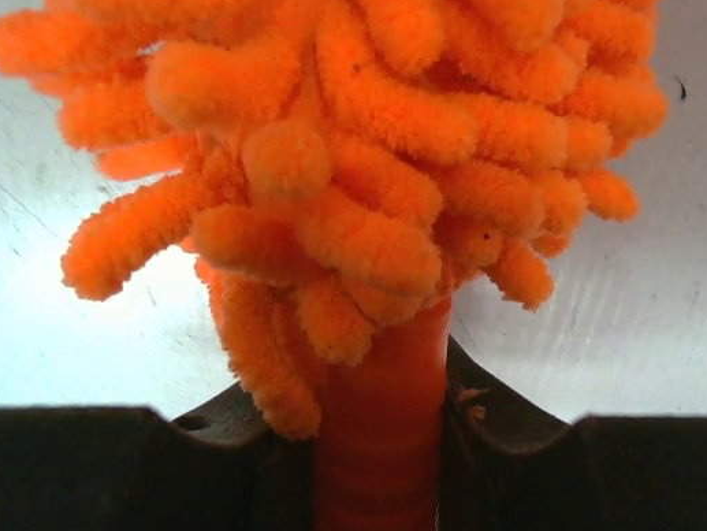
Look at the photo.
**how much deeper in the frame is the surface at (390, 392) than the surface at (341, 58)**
2.1 centimeters, approximately.

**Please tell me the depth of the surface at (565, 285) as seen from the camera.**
About 14.4 centimeters.

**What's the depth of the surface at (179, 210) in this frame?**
Roughly 7.8 centimeters from the viewpoint.

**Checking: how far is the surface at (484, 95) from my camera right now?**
About 8.0 centimeters from the camera.

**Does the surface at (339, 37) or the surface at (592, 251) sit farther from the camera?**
Farther: the surface at (592, 251)

